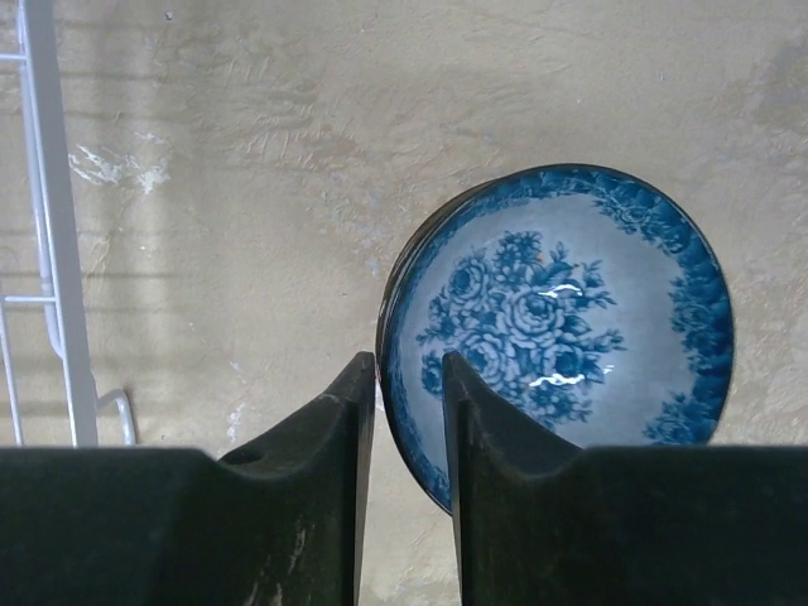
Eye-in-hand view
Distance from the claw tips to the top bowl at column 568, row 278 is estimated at 3 inches.
